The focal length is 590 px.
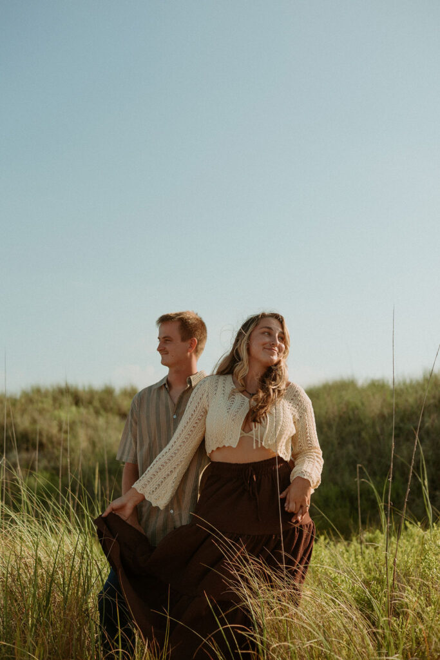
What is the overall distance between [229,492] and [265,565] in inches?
17.1

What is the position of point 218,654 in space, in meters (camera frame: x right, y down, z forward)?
(-0.01, 1.62, 2.93)

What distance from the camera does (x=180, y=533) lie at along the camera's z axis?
334 cm

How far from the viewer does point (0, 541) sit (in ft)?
16.3

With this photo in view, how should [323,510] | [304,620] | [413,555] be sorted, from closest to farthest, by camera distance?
[304,620]
[413,555]
[323,510]

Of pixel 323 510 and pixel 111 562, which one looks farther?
pixel 323 510

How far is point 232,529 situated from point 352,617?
2.49 ft

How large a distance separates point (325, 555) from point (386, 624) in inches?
115

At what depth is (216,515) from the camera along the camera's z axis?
3.26m

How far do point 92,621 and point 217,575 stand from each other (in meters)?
0.76

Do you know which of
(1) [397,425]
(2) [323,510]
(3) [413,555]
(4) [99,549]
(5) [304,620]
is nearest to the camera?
(5) [304,620]

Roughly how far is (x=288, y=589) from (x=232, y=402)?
103cm

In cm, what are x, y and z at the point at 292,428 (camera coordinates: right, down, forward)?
(43, 58, 343)

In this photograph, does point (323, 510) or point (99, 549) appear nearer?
point (99, 549)

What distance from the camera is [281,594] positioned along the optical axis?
310 cm

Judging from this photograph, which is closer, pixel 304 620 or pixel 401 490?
pixel 304 620

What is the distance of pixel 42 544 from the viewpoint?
503cm

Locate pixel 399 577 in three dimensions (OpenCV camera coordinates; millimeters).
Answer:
(1229, 1696, 4020)

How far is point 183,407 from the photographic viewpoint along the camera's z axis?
384cm

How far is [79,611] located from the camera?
3354 mm

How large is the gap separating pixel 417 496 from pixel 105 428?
7.33m

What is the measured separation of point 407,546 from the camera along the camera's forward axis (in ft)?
17.7

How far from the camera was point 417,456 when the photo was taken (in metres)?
10.6
